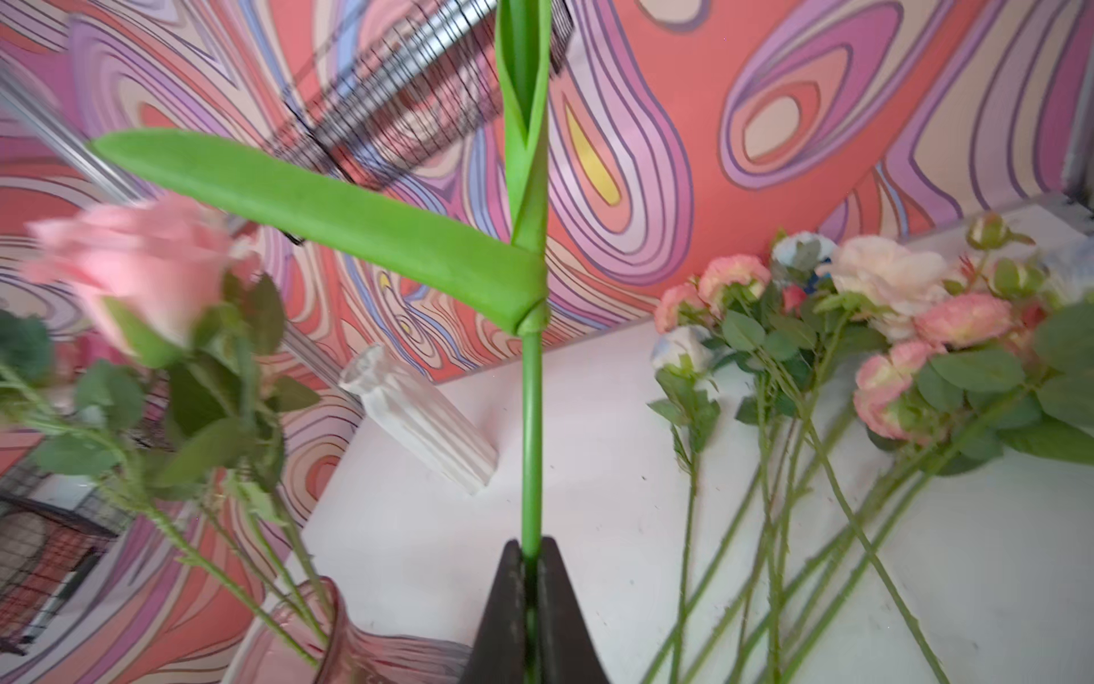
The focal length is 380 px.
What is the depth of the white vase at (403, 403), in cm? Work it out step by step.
Real span ≈ 24.4 cm
Edge pixels: (350, 362), (493, 472)
Span in pixels = √((493 - 350)² + (472 - 362)²) = 180 px
Depth = focal length · real span / span in pixels = 380 · 24.4 / 180 = 51.5 cm
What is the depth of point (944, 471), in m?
0.30
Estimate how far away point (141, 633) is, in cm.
58.6
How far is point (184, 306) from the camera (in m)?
0.15
